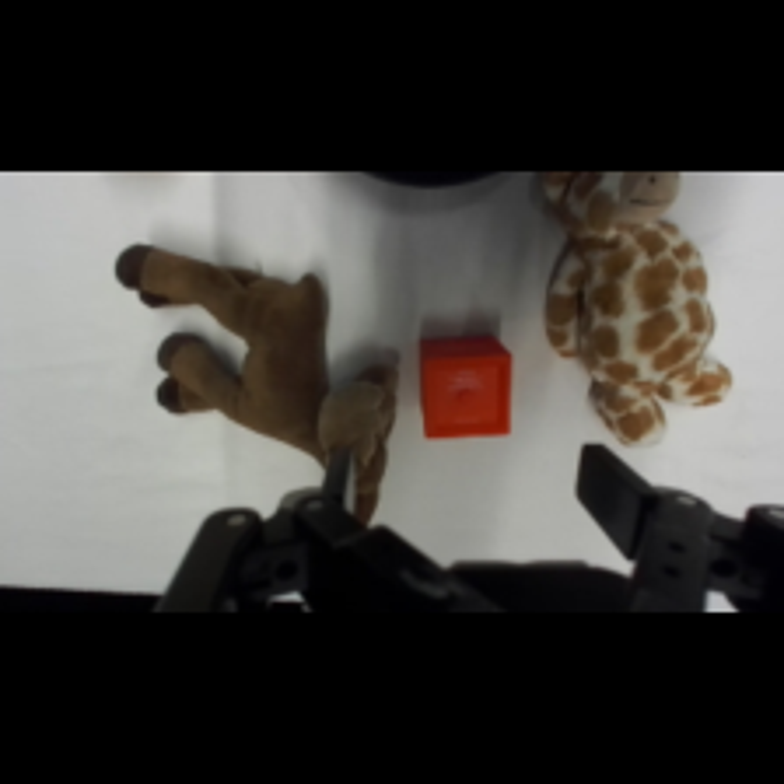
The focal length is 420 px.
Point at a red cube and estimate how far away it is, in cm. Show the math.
Pixel: (467, 386)
Opposite edges: (421, 385), (509, 385)
Size in pixels = 509 - 421 = 88 px
True size ≈ 5.7 cm
Depth = focal length × true size / size in pixels = 420 × 5.7 / 88 = 27.2 cm
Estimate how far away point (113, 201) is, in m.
0.289
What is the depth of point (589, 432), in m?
0.338
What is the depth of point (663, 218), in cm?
28.3
